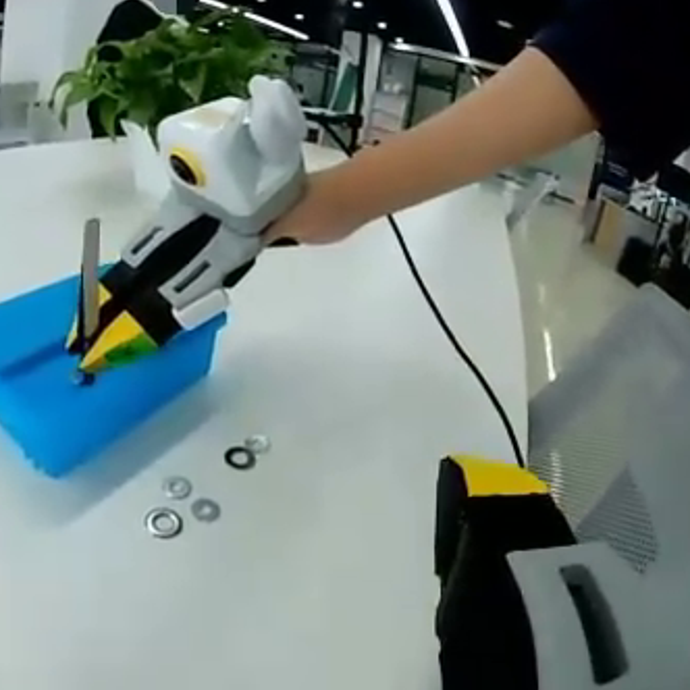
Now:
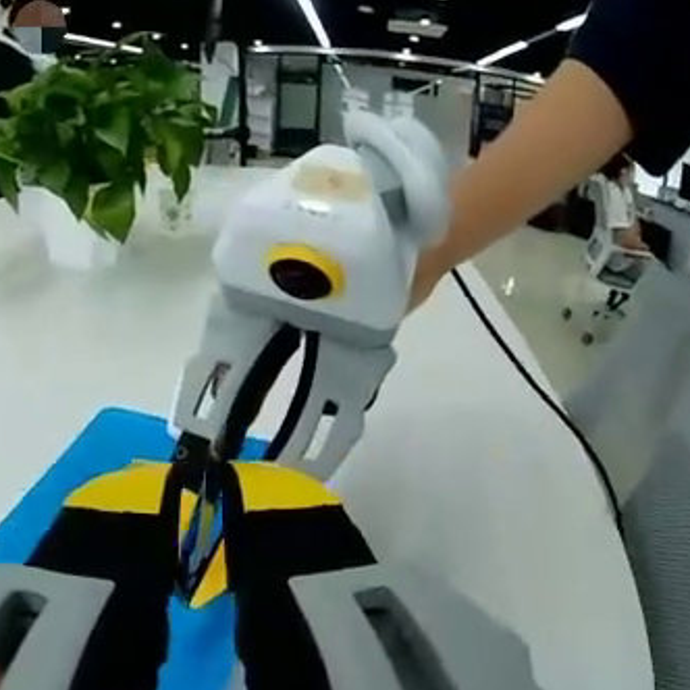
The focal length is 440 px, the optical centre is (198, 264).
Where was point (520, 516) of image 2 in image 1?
[424, 457]
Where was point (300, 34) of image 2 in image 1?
[439, 38]
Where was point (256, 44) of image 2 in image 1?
[397, 42]
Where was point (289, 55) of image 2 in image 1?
[428, 57]
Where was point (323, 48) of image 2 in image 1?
[461, 57]
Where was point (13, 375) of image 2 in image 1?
[70, 251]
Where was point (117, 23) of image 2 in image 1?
out of view
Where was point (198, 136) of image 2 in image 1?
hidden
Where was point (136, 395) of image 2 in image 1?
hidden
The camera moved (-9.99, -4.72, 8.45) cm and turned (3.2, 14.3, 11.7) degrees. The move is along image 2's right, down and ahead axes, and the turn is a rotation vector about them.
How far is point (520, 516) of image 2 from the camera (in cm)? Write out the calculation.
In image 1: (424, 457)
Lens distortion: too large to triangulate
Depth by eye ≈ 19.7 cm
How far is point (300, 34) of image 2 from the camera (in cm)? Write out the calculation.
In image 1: (439, 38)
Lens distortion: too large to triangulate
Depth by eye ≈ 521.4 cm
